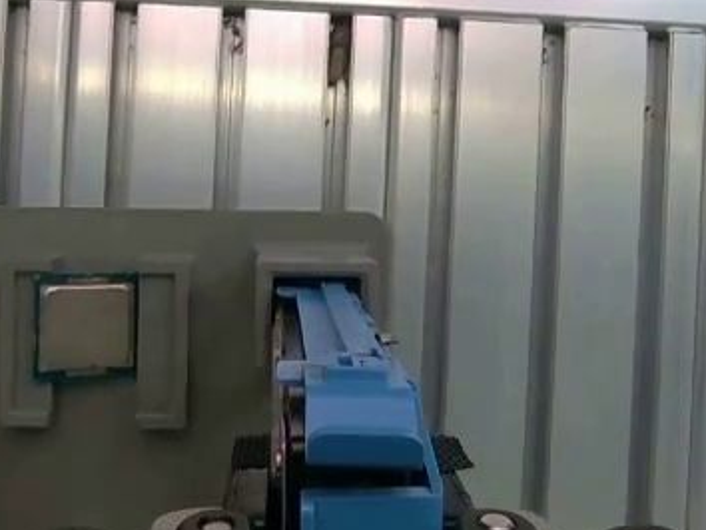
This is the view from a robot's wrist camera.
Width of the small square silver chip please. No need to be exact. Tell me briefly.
Around 3 centimeters, I'd say.
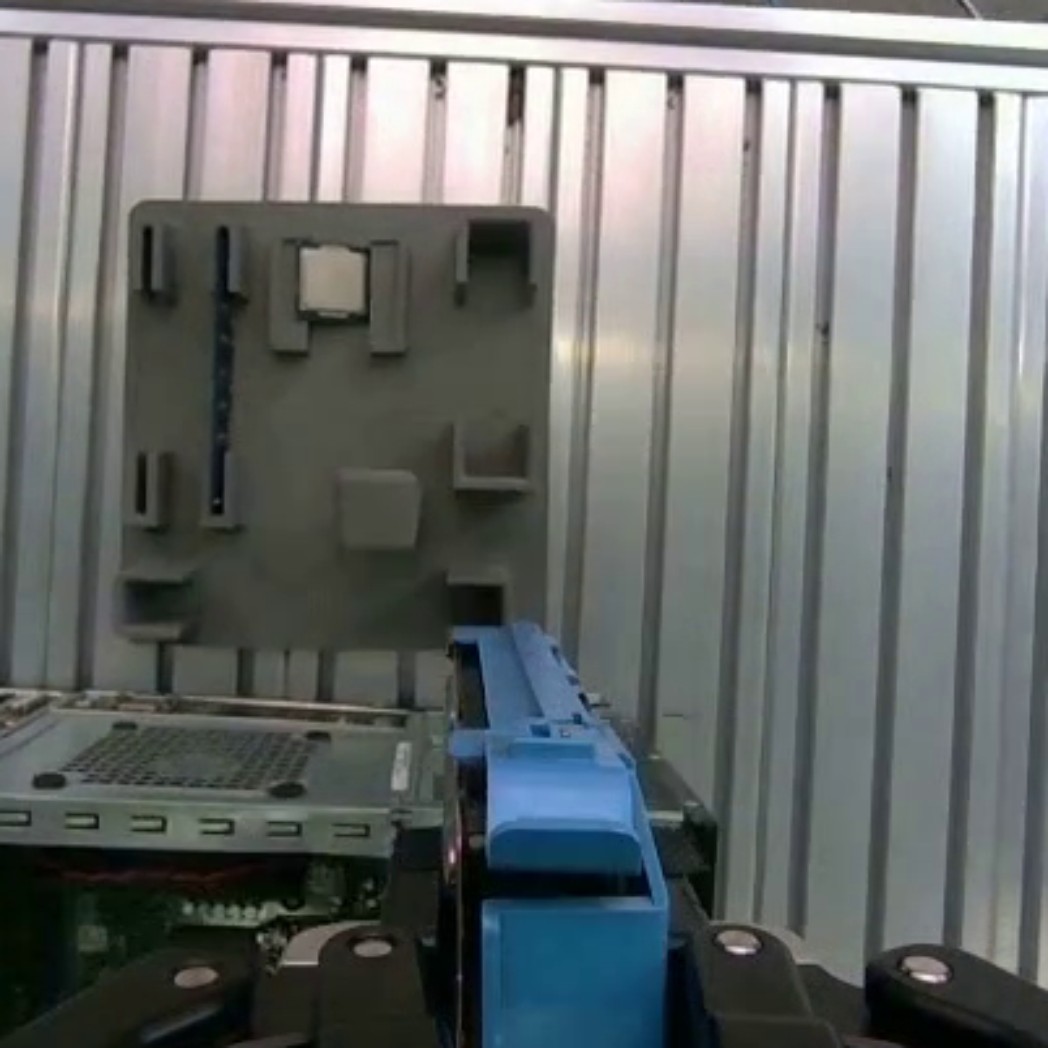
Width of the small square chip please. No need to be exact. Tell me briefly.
Around 3 centimeters, I'd say.
